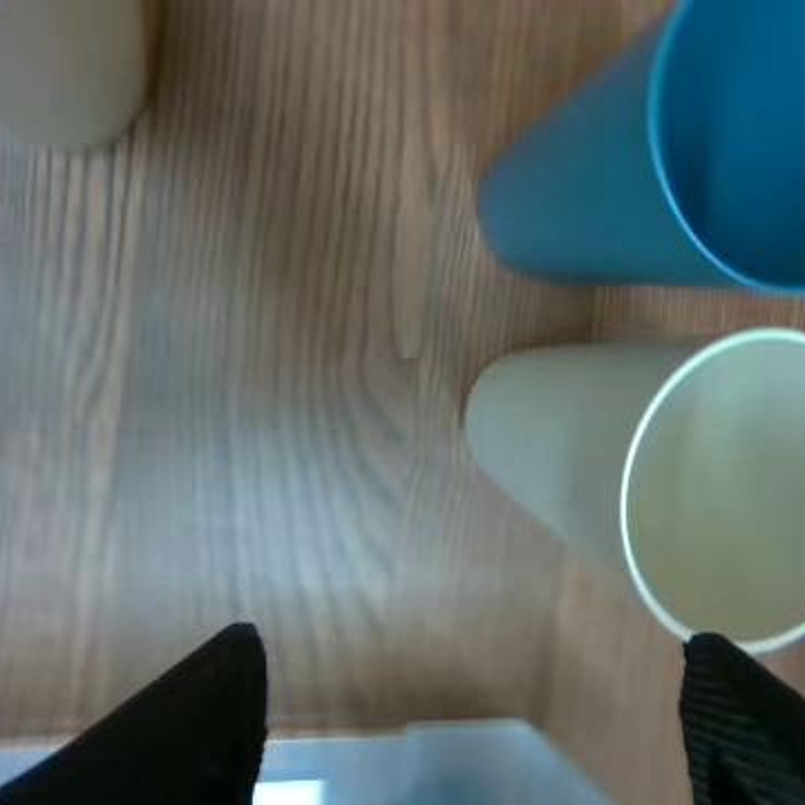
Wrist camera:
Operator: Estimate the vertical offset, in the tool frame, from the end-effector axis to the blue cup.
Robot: up by 31 mm
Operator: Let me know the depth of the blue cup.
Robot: 277 mm
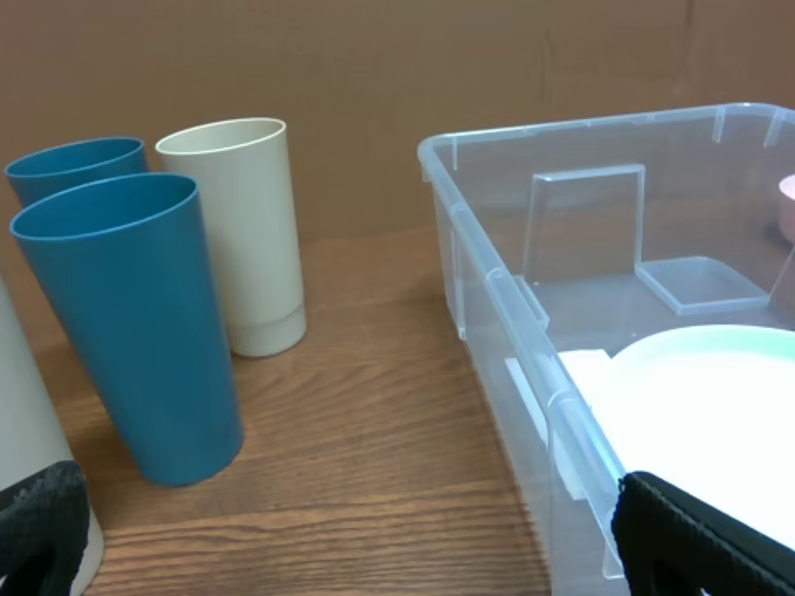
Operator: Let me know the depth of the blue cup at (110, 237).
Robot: 231 mm
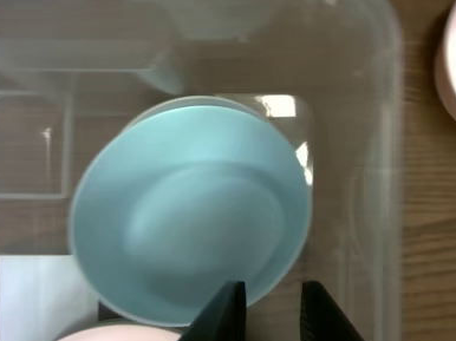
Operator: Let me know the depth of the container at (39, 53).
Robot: 194 mm
